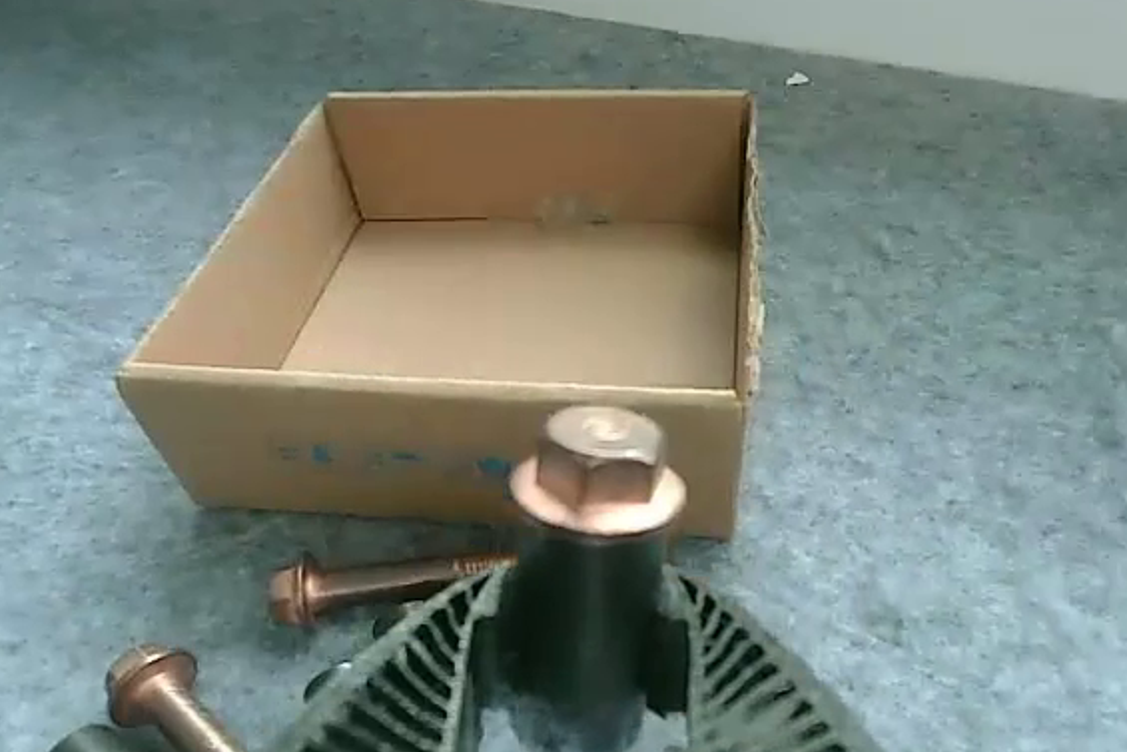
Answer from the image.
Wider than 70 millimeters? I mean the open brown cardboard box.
yes
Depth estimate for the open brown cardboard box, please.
roughly 231 millimeters
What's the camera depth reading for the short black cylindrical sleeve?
roughly 103 millimeters
